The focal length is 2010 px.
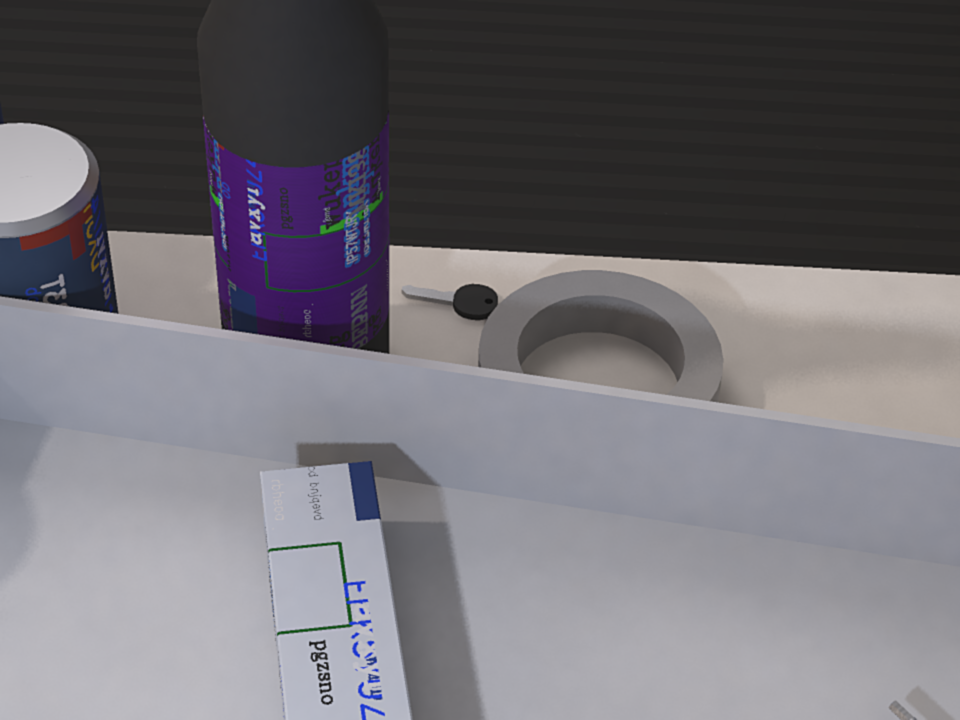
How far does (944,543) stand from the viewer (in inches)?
33.29

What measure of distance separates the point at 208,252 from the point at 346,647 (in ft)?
0.933

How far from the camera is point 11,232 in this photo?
2.727 feet

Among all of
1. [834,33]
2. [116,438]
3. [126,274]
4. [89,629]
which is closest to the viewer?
[89,629]

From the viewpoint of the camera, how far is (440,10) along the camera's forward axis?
8.530ft

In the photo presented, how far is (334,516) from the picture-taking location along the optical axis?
2.665 feet

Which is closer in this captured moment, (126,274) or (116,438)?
(116,438)

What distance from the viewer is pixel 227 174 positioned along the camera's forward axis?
815mm

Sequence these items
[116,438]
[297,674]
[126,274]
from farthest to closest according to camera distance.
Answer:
[126,274]
[116,438]
[297,674]

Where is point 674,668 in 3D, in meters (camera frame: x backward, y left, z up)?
(-0.812, -0.079, -0.125)

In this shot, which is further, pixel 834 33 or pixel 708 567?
pixel 834 33

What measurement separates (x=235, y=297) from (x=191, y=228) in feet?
4.737

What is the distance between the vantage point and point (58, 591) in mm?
831

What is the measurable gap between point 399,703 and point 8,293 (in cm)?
25.4

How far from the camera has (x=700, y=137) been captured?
7.972 feet

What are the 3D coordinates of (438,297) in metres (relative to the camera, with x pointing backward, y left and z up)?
(-0.962, 0.020, 0.030)

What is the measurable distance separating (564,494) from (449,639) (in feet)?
0.289

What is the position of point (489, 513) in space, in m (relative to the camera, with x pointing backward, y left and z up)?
(-0.868, -0.004, -0.066)

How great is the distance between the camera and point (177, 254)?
983mm

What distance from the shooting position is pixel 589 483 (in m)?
0.859

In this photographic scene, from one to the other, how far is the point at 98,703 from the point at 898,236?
65.71 inches

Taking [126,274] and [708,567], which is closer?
[708,567]

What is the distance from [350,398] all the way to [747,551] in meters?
0.181
